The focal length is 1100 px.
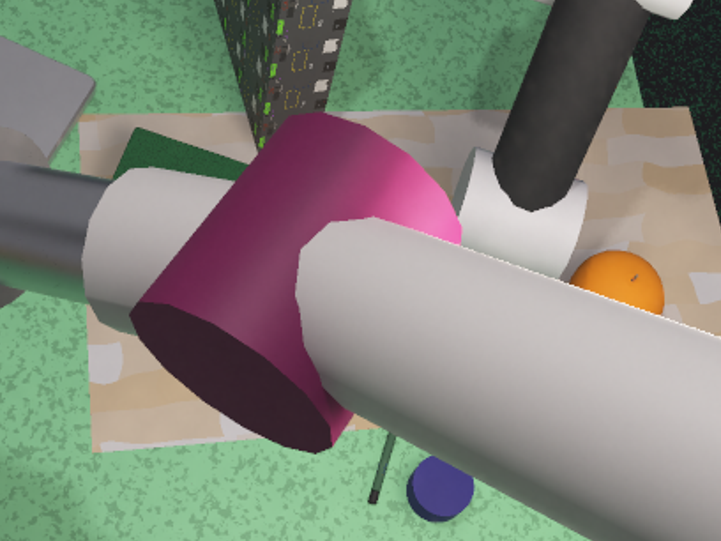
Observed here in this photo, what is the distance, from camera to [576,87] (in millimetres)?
706

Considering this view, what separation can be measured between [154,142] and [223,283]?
22.70 inches

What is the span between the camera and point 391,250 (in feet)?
1.098

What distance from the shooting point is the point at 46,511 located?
806mm

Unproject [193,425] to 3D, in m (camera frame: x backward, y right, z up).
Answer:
(-0.849, -0.127, -0.118)

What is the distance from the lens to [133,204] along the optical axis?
38.9 centimetres

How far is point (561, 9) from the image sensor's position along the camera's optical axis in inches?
27.32

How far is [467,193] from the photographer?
2.501 feet

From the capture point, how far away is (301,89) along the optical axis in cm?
87.8

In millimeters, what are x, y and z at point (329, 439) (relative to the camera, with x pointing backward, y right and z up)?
(-363, -10, -56)

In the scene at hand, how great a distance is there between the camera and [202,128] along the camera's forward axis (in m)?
0.956

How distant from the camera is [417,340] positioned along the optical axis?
12.10 inches

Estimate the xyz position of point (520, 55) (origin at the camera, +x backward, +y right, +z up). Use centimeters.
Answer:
(-104.5, 15.2, 20.4)
